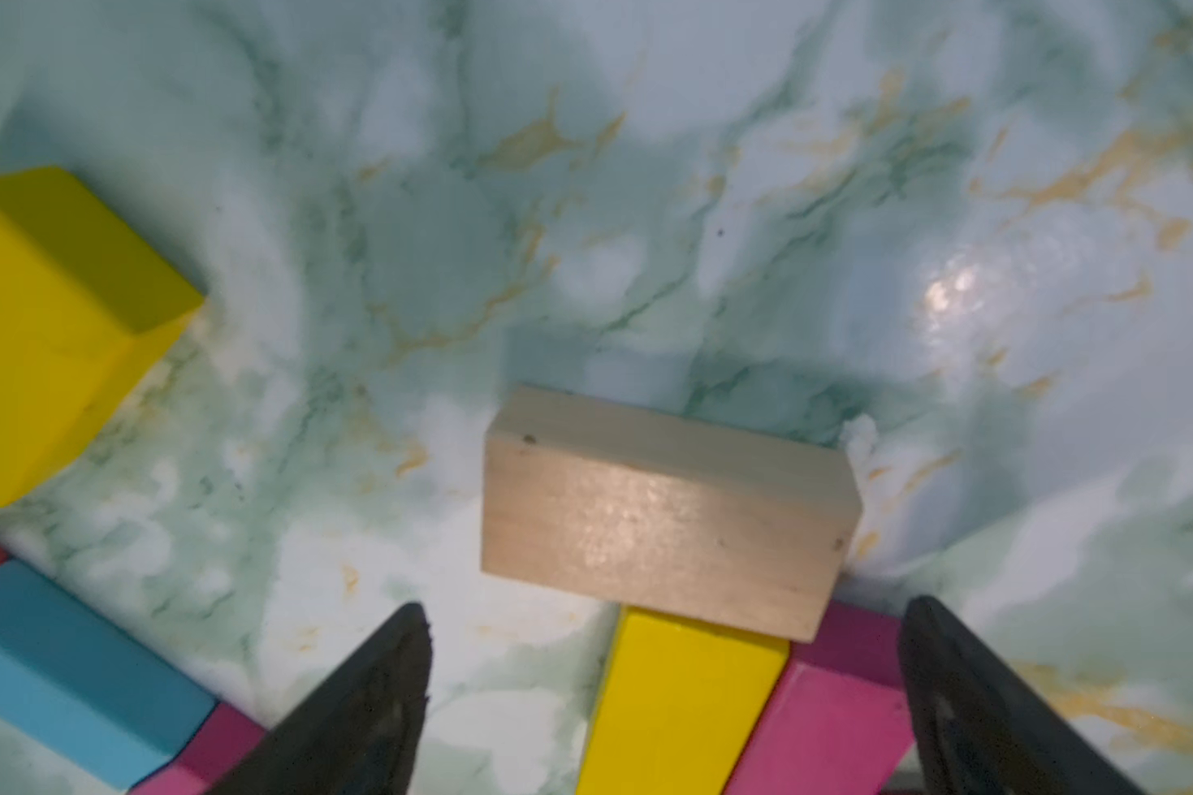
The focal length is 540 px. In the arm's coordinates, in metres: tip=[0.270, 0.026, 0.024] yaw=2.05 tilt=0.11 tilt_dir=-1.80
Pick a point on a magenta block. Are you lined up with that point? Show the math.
Magenta block: pixel (822, 731)
Where the gripper would land: (655, 623)
Gap right in the picture ≈ 0.032 m
Gap up in the picture ≈ -0.023 m
Picture right, in the arm's axes = (cos(yaw), sin(yaw)) = (cos(2.05), sin(2.05)) = (-0.461, 0.887)
Picture up, in the arm's axes = (-sin(yaw), cos(yaw)) = (-0.887, -0.461)
Move = gap right × picture right + gap up × picture up = 0.032 × (-0.461, 0.887) + (-0.023) × (-0.887, -0.461) = (0.006, 0.039) m
Goal = tip + move = (0.270, 0.026) + (0.006, 0.039) = (0.276, 0.065) m
Distance to move = √(0.006² + 0.039²) = 0.039 m
Lined up (within 0.02 m)? 0.039 ≥ 0.02, so no
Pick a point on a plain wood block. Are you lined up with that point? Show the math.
Plain wood block: pixel (670, 512)
Where the gripper would land: (655, 623)
Gap right in the picture ≈ 0.002 m
Gap up in the picture ≈ 0.024 m
Picture right, in the arm's axes = (cos(yaw), sin(yaw)) = (cos(2.05), sin(2.05)) = (-0.461, 0.887)
Picture up, in the arm's axes = (-sin(yaw), cos(yaw)) = (-0.887, -0.461)
Move = gap right × picture right + gap up × picture up = 0.002 × (-0.461, 0.887) + 0.024 × (-0.887, -0.461) = (-0.022, -0.009) m
Goal = tip + move = (0.270, 0.026) + (-0.022, -0.009) = (0.248, 0.017) m
Distance to move = √((-0.022)² + (-0.009)²) = 0.024 m
Lined up (within 0.02 m)? 0.024 ≥ 0.02, so no
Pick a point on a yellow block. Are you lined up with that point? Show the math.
Yellow block: pixel (685, 706)
Where the gripper would land: (655, 623)
Gap right in the picture ≈ 0.006 m
Gap up in the picture ≈ -0.021 m
Picture right, in the arm's axes = (cos(yaw), sin(yaw)) = (cos(2.05), sin(2.05)) = (-0.461, 0.887)
Picture up, in the arm's axes = (-sin(yaw), cos(yaw)) = (-0.887, -0.461)
Move = gap right × picture right + gap up × picture up = 0.006 × (-0.461, 0.887) + (-0.021) × (-0.887, -0.461) = (0.016, 0.015) m
Goal = tip + move = (0.270, 0.026) + (0.016, 0.015) = (0.286, 0.041) m
Distance to move = √(0.016² + 0.015²) = 0.022 m
Lined up (within 0.02 m)? 0.022 ≥ 0.02, so no
